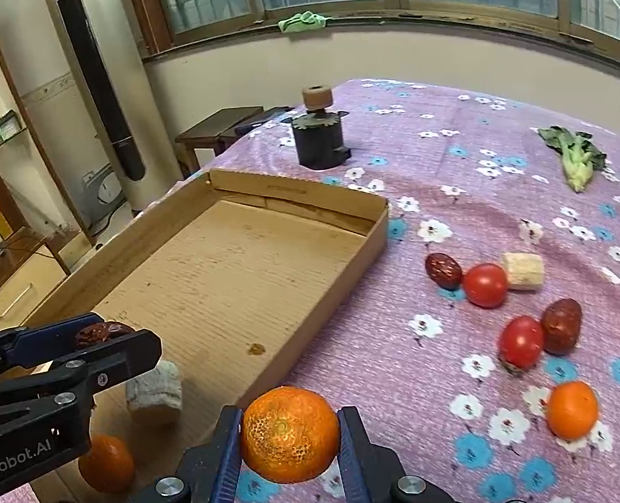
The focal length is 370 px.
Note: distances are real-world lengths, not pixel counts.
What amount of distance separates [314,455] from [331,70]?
5.010 ft

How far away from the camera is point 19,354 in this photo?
13.3 cm

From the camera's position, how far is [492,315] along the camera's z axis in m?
0.23

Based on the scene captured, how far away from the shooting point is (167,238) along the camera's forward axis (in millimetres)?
348

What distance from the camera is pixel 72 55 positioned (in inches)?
53.53

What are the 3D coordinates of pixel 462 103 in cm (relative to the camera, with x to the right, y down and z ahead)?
(26.2, -26.7, 56.8)

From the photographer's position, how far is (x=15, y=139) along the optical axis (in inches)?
54.30

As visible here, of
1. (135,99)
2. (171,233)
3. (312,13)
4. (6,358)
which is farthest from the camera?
(135,99)

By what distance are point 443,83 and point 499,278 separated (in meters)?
1.22

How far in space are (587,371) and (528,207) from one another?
0.19 meters

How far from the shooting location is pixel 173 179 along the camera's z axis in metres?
2.00

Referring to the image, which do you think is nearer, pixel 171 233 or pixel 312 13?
pixel 171 233

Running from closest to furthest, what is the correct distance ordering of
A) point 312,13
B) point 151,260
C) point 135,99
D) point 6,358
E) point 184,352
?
1. point 6,358
2. point 184,352
3. point 151,260
4. point 312,13
5. point 135,99

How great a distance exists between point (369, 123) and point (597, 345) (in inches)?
16.64

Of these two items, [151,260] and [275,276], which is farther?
[151,260]

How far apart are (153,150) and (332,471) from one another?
1990 millimetres

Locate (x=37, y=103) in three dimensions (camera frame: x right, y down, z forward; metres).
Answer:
(-1.405, -0.885, 1.463)

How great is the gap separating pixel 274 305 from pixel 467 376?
0.456ft

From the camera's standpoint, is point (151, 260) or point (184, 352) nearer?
point (184, 352)

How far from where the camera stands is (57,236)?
1.74 m

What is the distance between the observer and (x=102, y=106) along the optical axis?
5.044 feet

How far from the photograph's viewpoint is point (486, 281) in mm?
225

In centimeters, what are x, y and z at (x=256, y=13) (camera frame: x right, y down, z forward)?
(-21.9, -113.4, 144.8)
